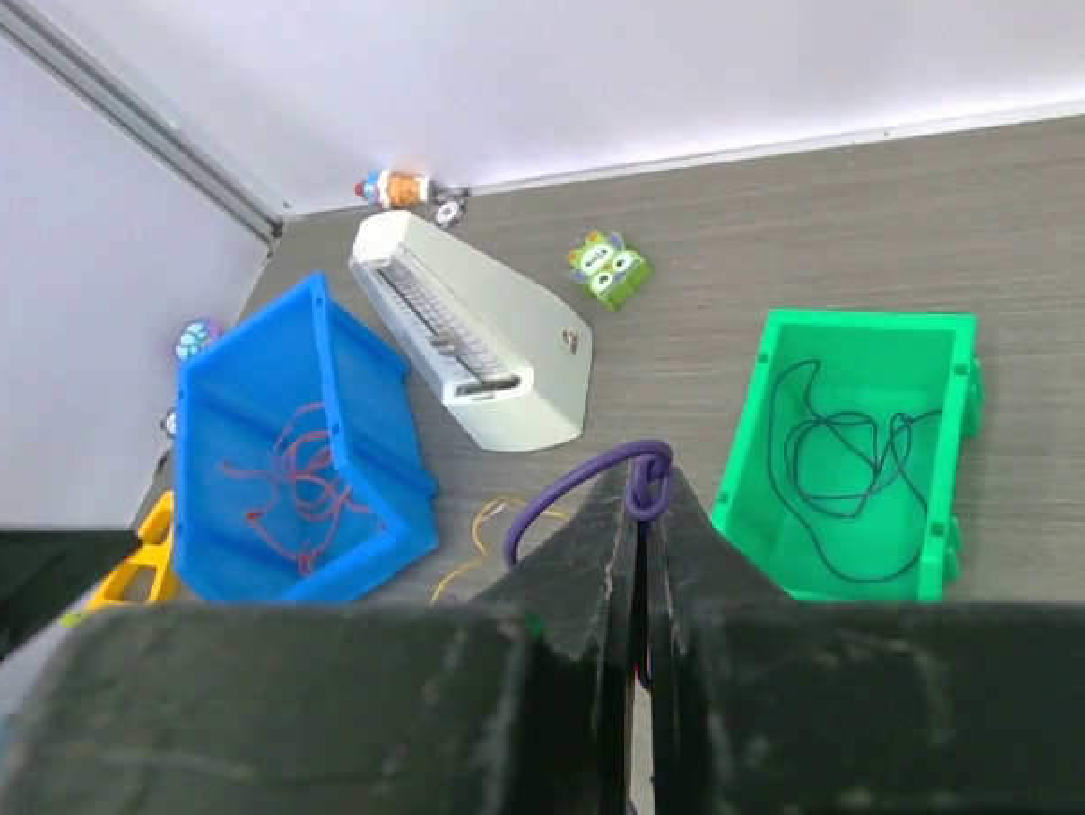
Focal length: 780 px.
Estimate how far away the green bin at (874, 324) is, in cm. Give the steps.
Real size ≈ 11.9 cm
Edge pixels: (736, 435), (958, 466)
Apparent size = √((958 - 736)² + (466 - 435)²) = 224 px
Distance = focal length · real size / apparent size = 780 · 11.9 / 224 = 41.4 cm
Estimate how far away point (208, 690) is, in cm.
3.2
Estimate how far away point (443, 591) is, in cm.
56.7
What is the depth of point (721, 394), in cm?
55.6
